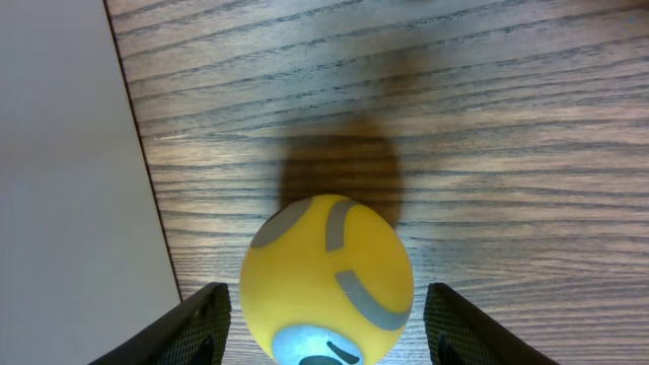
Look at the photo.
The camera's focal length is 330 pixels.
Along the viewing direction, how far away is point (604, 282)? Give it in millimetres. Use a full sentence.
Point (604, 282) is at a depth of 131 mm.

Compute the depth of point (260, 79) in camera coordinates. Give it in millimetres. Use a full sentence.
Point (260, 79) has a depth from the camera of 118 mm.

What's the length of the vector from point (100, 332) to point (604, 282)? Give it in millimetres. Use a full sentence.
As the crow flies, point (100, 332) to point (604, 282) is 196 mm.

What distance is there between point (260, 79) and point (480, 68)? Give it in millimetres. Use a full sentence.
Taking depth into account, point (260, 79) and point (480, 68) are 75 mm apart.

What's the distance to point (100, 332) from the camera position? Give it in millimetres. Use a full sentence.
The z-distance from the camera to point (100, 332) is 120 mm.

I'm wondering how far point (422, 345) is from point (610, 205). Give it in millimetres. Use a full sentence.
The vector from point (610, 205) to point (422, 345) has a length of 98 mm.

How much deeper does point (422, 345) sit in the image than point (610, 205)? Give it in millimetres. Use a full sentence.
The distance from the camera to point (422, 345) exceeds that to point (610, 205) by 38 mm.

